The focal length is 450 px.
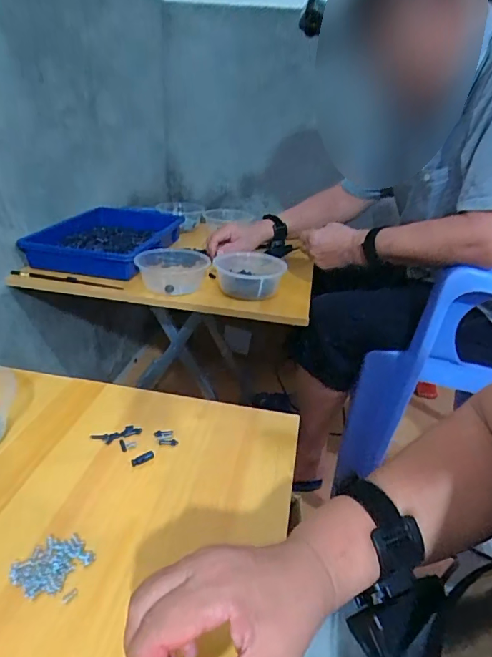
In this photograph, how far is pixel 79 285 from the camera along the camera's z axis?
0.805 metres

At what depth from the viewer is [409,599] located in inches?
11.69

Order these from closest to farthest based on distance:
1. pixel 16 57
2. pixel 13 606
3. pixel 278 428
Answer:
pixel 13 606 → pixel 278 428 → pixel 16 57

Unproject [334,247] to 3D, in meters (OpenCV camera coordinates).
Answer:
(0.150, -0.138, 0.754)

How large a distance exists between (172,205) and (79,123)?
28.6cm

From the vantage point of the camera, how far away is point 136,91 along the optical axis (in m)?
0.975

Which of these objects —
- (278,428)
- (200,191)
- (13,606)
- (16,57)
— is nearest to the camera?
(13,606)

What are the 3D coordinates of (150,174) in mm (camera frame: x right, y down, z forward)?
(-281, -452, 1311)

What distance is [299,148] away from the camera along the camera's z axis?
132.7cm

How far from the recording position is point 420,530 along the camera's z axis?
0.296 meters

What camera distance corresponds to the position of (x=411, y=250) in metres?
0.683

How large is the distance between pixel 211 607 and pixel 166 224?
909 millimetres

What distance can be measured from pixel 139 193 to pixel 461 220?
0.965 metres

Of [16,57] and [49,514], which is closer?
[49,514]

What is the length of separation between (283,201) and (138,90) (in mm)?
621

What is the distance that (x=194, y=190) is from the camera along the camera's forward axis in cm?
147.0

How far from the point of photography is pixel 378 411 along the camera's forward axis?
86.3cm

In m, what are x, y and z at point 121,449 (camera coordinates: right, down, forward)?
(-0.128, 0.125, 0.461)

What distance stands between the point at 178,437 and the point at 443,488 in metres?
0.276

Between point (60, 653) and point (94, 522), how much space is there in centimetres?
9.9

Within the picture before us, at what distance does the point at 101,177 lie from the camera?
3.626 ft

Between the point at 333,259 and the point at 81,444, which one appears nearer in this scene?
the point at 81,444
